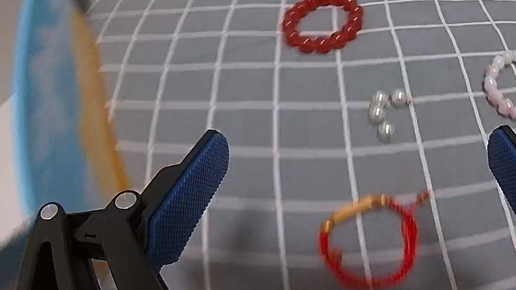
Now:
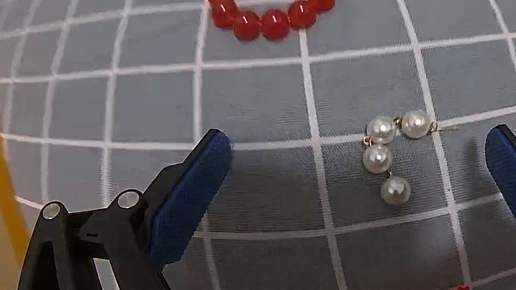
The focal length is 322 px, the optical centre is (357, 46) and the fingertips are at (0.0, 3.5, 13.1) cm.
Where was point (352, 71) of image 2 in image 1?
[365, 70]
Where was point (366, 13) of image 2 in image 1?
[374, 42]
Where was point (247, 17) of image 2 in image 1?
[306, 41]
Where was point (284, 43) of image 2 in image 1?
[327, 55]
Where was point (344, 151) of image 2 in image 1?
[359, 109]
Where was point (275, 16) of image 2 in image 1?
[322, 41]
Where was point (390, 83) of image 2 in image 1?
[386, 77]
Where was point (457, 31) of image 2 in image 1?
[427, 52]
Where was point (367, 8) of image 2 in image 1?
[375, 39]
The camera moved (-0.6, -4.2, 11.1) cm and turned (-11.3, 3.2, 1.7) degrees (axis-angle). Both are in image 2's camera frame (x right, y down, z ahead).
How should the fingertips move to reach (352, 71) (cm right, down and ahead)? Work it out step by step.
Match in image 1: (365, 70)
Lens distortion: small
With the camera's turn undone = (365, 70) rotated by (11.3, -3.2, -1.7) degrees = (347, 6)
Parallax in y = 6 − 71 = -65 px
Pixels from centre = 6 − 46 = -40 px
Depth = (focal length × move down − pixels from centre × move ahead) / parallax = (322 × (-4.2) − (-40) × 11.1) / (-65) = (-1352.4 − (-444)) / (-65) = -908.4 / (-65) = 14.0 cm
Right of the camera = (x − centre x) × depth / focal length = (352 − 357) × 14.0 / 322 = -0.2 cm
Down from the camera = (y − centre y) × depth / focal length = (71 − 46) × 14.0 / 322 = 1.1 cm
From the fingertips = (right, down, depth) − fingertips = (-0.2, 1.1, 14.0) − (0.0, 3.5, 13.1) = (-0.2, -2.4, 0.9) cm
If I closed now, would that point be between the fingertips? no
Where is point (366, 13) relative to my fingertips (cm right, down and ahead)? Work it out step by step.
Match in image 1: (374, 42)
Lens distortion: small
With the camera's turn undone = (374, 42) rotated by (11.3, -3.2, -1.7) degrees = (355, -23)
Parallax in y = -23 − 13 = -36 px
Pixels from centre = -23 − 46 = -69 px
Depth = (focal length × move down − pixels from centre × move ahead) / parallax = (322 × (-4.2) − (-69) × 11.1) / (-36) = (-1352.4 − (-765.9)) / (-36) = -586.5 / (-36) = 16.3 cm
Right of the camera = (x − centre x) × depth / focal length = (366 − 357) × 16.3 / 322 = 0.5 cm
Down from the camera = (y − centre y) × depth / focal length = (13 − 46) × 16.3 / 322 = -1.7 cm
From the fingertips = (right, down, depth) − fingertips = (0.5, -1.7, 16.3) − (0.0, 3.5, 13.1) = (0.5, -5.2, 3.2) cm
If I closed now, would that point be between the fingertips? no
